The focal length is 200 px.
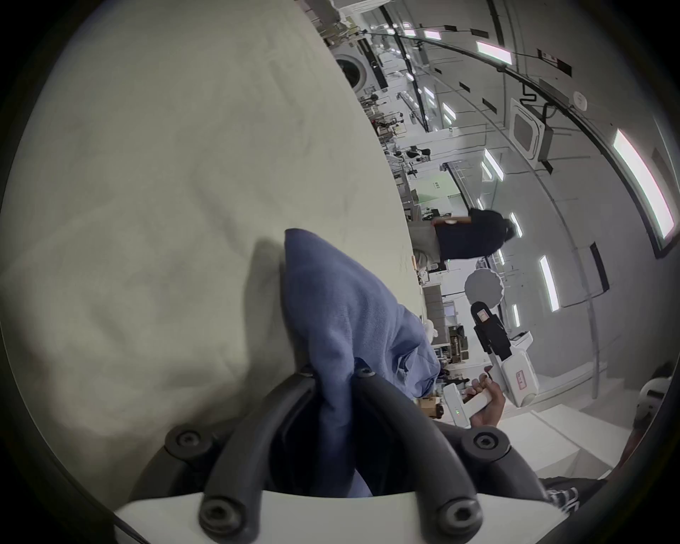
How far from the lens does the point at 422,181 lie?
17.701ft

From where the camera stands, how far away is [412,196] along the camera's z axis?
5018 mm

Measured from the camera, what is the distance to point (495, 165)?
395.7cm

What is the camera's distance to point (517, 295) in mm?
6475

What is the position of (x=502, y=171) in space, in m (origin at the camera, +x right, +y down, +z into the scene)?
(4.279, -2.677, 3.732)

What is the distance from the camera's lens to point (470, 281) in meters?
3.484

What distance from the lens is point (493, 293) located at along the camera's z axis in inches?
125.18

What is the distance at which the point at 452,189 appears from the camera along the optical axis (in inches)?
191.79

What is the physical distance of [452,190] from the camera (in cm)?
483.5

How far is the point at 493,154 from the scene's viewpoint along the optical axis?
5646 mm
